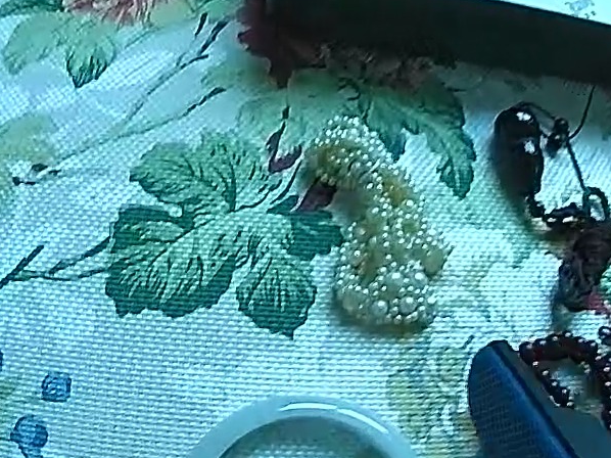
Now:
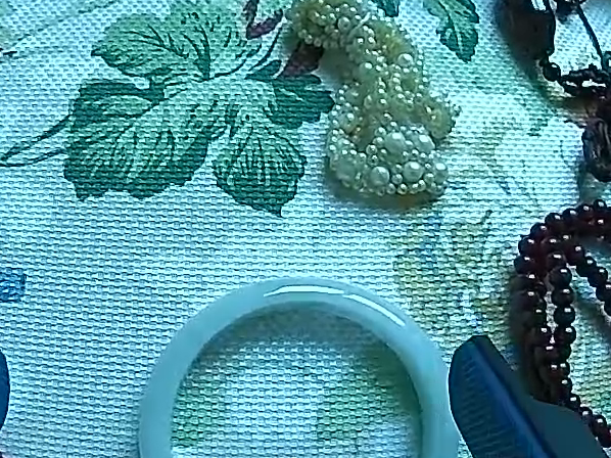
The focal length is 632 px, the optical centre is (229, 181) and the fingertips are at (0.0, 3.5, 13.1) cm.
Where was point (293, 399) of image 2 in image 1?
out of view
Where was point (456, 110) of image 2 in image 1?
[448, 249]
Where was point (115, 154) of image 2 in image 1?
[151, 276]
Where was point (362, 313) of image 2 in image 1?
[357, 425]
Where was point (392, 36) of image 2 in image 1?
[398, 182]
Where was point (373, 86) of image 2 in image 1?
[378, 229]
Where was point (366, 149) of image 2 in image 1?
[369, 285]
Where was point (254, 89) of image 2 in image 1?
[274, 222]
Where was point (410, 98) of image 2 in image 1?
[409, 242]
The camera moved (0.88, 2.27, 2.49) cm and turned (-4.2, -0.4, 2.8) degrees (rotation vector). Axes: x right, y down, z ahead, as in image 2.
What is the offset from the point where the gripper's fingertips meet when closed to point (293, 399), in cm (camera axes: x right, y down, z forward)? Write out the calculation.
Same point in image 1: out of view, so can't triangulate
Estimated depth ≈ 13.5 cm
Right of the camera ≈ 1.4 cm
Down from the camera ≈ 4.9 cm
Offset = (right, down, depth) − fingertips = (1.4, 4.9, 13.5) − (0.0, 3.5, 13.1) = (1.4, 1.4, 0.4) cm
Is that point where the fingertips would close? maybe
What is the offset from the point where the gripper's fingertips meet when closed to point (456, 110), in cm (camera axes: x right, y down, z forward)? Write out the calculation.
Same point in image 1: (448, 249)
Lens distortion: too large to triangulate
Estimated depth ≈ 15.6 cm
Right of the camera ≈ 5.9 cm
Down from the camera ≈ -1.8 cm
Offset = (right, down, depth) − fingertips = (5.9, -1.8, 15.6) − (0.0, 3.5, 13.1) = (5.9, -5.3, 2.5) cm
Is that point where the fingertips would close? no
